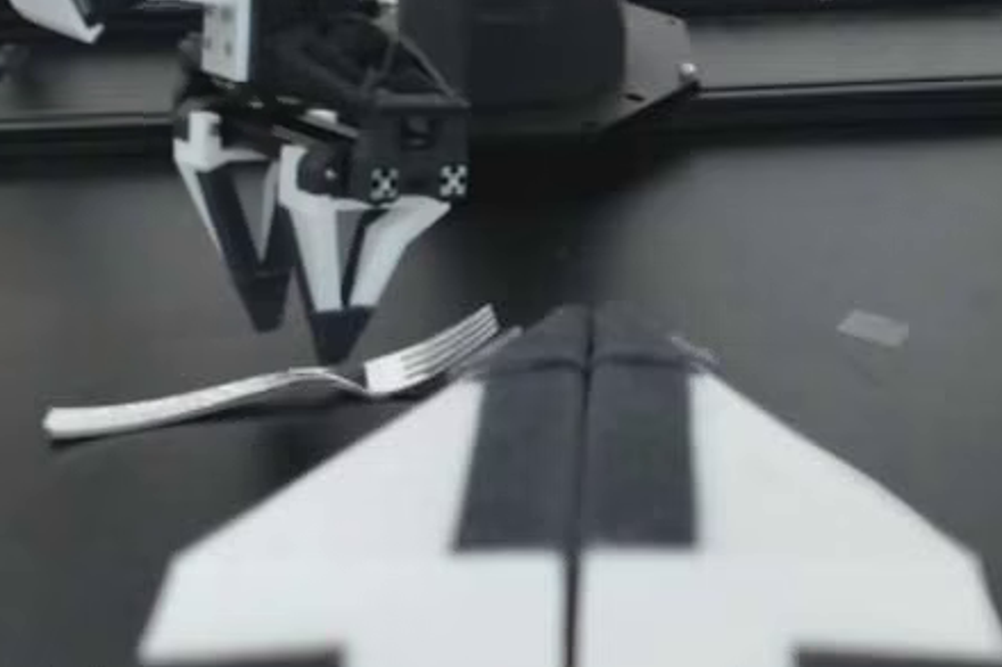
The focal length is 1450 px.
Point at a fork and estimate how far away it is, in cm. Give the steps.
Position in the image: (401, 372)
Edges: (61, 441), (495, 338)
Size in the image = √((495 − 61)² + (441 − 338)²) = 446 px
Real size ≈ 18.9 cm
Depth = focal length × real size ÷ size in the image = 1450 × 18.9 ÷ 446 = 61.4 cm
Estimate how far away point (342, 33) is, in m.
0.550
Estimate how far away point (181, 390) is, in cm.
63.0
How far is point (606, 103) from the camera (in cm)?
80.5
